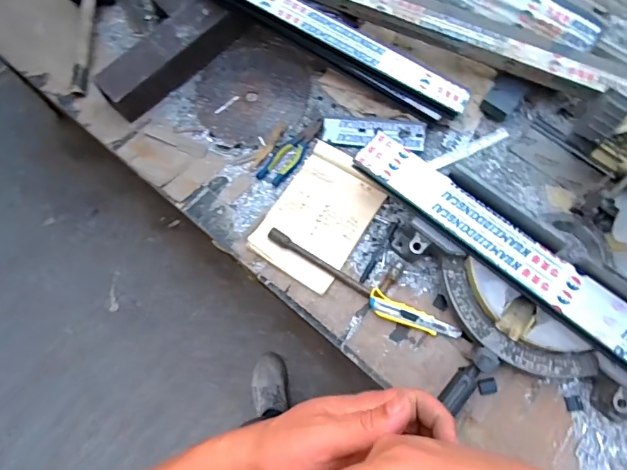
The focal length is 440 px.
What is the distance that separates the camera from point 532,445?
739 mm

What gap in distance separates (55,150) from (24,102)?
236mm

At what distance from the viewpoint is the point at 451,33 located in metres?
0.86

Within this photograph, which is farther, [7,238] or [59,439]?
[7,238]

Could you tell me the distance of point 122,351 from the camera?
144.2cm

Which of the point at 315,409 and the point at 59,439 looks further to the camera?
the point at 59,439

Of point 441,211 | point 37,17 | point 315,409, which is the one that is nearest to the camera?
point 315,409

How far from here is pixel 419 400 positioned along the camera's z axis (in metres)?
0.33

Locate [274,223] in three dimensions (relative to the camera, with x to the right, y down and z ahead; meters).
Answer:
(-0.076, -0.023, 0.845)

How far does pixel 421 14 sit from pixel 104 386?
138.3 centimetres

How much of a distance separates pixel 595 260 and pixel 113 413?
1383 mm

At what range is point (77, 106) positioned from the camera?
0.92 metres

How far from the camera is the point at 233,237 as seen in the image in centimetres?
84.2

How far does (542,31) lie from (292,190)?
59.3 centimetres

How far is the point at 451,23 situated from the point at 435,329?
1.938 feet

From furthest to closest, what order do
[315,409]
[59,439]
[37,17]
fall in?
[59,439] > [37,17] > [315,409]

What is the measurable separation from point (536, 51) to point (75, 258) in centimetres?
149.5

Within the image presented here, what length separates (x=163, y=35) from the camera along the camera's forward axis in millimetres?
898

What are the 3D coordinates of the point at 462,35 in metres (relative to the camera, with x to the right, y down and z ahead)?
(0.292, -0.391, 0.852)

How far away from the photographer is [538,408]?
75.9cm

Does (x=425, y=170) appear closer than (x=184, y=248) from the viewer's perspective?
Yes

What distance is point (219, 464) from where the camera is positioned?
0.32 m

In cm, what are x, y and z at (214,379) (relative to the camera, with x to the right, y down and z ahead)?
(-32.5, 47.5, 145.0)
